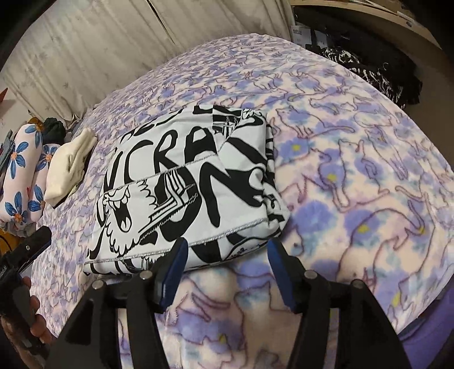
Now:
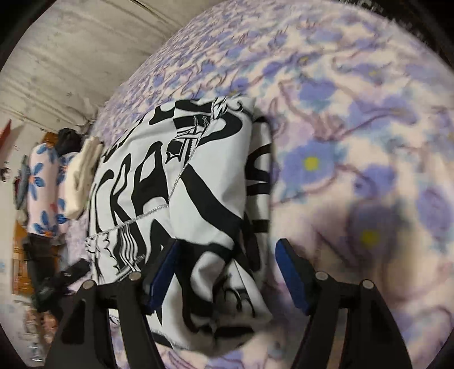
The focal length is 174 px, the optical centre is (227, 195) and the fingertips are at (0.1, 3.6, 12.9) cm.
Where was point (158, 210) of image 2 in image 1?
[208, 157]
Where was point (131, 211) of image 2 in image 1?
[180, 160]
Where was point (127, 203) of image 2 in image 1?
[176, 155]
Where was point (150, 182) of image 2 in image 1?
[202, 143]
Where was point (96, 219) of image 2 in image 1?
[125, 174]
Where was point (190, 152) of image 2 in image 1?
[228, 132]
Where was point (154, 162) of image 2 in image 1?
[204, 133]
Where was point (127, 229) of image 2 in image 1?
[174, 172]
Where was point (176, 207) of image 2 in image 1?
[224, 155]
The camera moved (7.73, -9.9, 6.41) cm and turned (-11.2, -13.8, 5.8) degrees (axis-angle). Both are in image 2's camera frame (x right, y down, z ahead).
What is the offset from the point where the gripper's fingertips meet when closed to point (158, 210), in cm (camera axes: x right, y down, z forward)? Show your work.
In image 1: (208, 157)
Lens distortion: small
Without the rotation = (208, 157) rotated by (11.2, 13.8, -5.8) degrees = (244, 119)
Disparity in y = 119 − 210 = -91 px
Pixels from centre = 119 − 195 = -76 px
Depth = (focal length × move down − pixels from centre × move ahead) ÷ disparity = (174 × (-9.9) − (-76) × 6.41) ÷ (-91) = (-1722.6 − (-487.16)) ÷ (-91) = -1235.44 ÷ (-91) = 13.6 cm
Right of the camera ≈ -5.7 cm
Down from the camera ≈ 1.2 cm
Offset = (right, down, depth) − fingertips = (-5.7, 1.2, 13.6) − (0.1, 3.6, 12.9) = (-5.8, -2.4, 0.7) cm
Between the fingers? no
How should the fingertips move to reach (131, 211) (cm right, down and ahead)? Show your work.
In image 1: (180, 160)
Lens distortion: too large to triangulate
Depth by eye ≈ 14.7 cm
Right of the camera ≈ -9.1 cm
Down from the camera ≈ 1.5 cm
Offset = (right, down, depth) − fingertips = (-9.1, 1.5, 14.7) − (0.1, 3.6, 12.9) = (-9.2, -2.1, 1.8) cm
Between the fingers? no
